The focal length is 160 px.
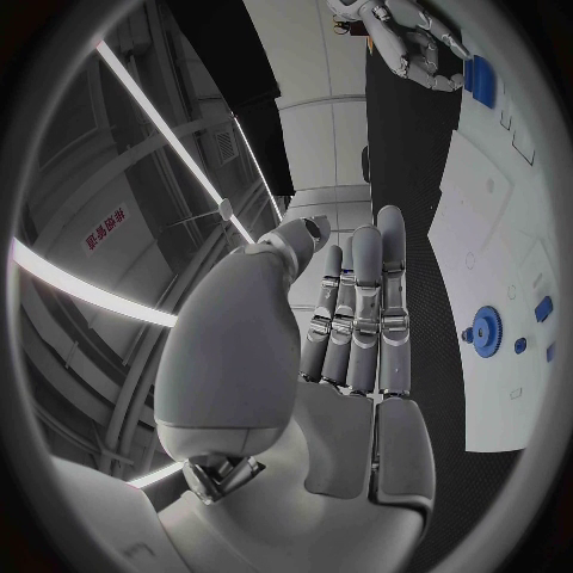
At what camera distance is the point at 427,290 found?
0.987 ft

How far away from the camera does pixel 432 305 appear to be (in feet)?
0.91

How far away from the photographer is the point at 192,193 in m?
2.64

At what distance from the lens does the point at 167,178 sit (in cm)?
217.3

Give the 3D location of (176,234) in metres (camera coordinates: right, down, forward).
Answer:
(-2.004, -0.742, 2.426)

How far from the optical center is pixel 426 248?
30.2 centimetres

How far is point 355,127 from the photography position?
1.19 meters

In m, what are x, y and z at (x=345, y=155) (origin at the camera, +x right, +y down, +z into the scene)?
(0.595, -1.111, 1.458)

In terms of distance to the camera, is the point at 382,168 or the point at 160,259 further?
the point at 160,259

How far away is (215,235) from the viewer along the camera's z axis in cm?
274.4

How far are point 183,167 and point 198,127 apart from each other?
662 mm

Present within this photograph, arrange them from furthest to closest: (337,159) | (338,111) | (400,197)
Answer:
1. (337,159)
2. (338,111)
3. (400,197)

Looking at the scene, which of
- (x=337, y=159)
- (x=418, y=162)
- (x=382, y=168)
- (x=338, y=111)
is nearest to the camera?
(x=418, y=162)

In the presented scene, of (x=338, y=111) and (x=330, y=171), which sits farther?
(x=330, y=171)

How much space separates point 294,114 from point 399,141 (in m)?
1.27

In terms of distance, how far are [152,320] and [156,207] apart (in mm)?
1892

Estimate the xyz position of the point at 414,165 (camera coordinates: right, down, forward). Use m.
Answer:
(0.332, -0.258, 0.310)

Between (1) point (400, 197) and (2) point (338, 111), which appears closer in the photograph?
(1) point (400, 197)

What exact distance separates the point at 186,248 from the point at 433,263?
330.2 cm

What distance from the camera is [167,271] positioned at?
2074mm

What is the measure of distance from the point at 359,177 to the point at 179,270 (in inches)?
114.03

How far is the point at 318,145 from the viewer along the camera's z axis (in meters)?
1.43

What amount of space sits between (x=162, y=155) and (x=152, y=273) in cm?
165.8
